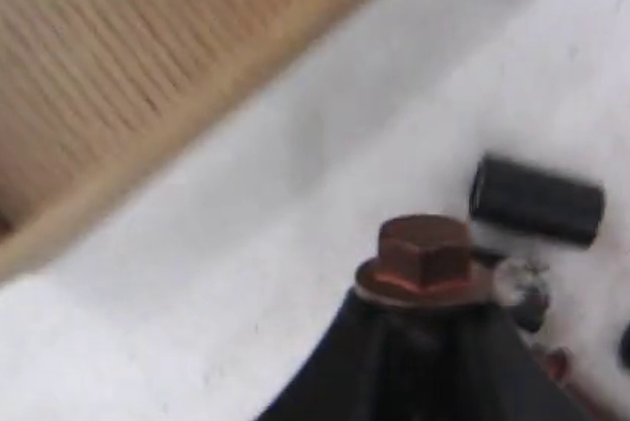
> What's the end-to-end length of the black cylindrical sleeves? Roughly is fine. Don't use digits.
Four centimetres.
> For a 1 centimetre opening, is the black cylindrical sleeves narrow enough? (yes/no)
No.
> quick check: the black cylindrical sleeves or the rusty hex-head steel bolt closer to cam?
The rusty hex-head steel bolt.
